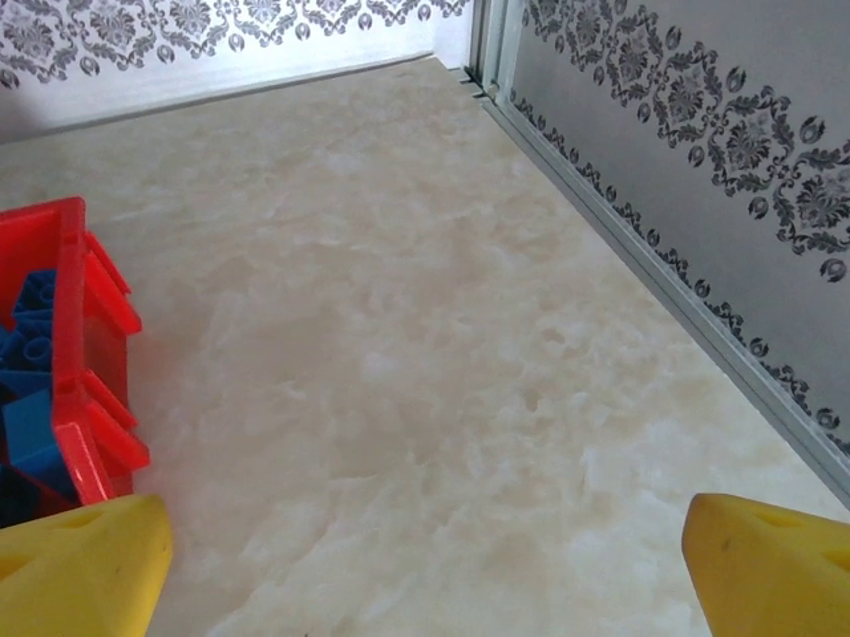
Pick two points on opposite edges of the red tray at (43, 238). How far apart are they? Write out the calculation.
Actual span ≈ 14.5 cm
Edges: (22, 209), (137, 468)
Span in pixels = √((137 - 22)² + (468 - 209)²) = 283 px
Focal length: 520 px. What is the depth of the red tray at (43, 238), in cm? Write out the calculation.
Depth = focal length · actual span / span in pixels = 520 · 14.5 / 283 = 26.6 cm
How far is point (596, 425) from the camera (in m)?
0.29
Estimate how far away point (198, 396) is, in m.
0.29
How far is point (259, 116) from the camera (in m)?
0.46
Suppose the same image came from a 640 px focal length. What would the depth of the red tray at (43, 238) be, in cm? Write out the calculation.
Depth = focal length · actual span / span in pixels = 640 · 14.5 / 283 = 32.8 cm
